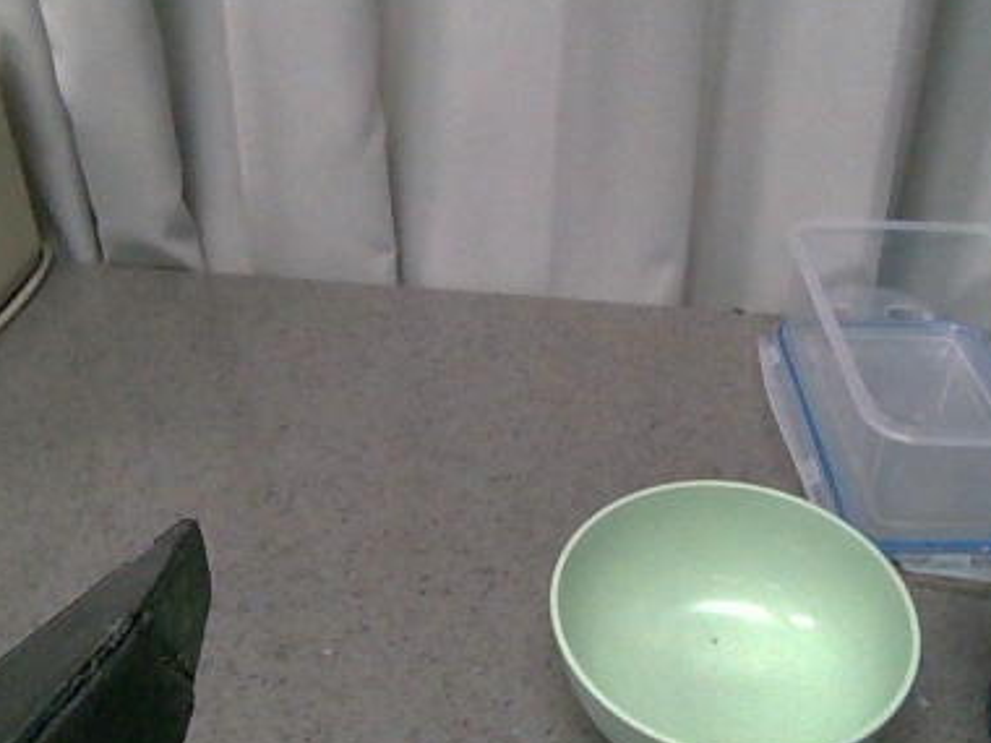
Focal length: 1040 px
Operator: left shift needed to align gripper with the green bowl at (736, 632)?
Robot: No
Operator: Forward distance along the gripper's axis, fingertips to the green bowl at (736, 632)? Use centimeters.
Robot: 23.4 cm
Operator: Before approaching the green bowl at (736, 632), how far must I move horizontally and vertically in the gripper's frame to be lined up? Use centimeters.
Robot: Right 7.8 cm, then down 26.4 cm
